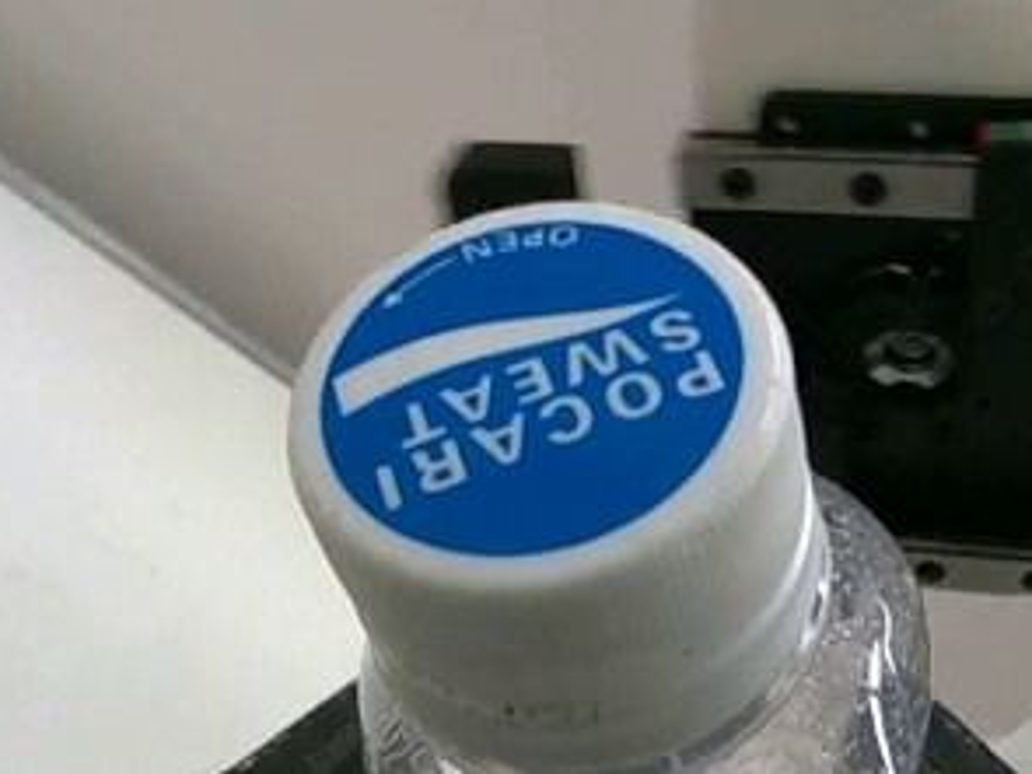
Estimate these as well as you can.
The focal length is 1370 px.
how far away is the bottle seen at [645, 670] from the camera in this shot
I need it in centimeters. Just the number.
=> 9.1
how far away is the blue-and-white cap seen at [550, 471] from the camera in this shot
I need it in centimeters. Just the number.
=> 8.5
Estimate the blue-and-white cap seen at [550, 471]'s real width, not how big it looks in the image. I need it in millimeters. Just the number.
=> 31
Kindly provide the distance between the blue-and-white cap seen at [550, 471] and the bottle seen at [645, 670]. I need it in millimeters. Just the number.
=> 15
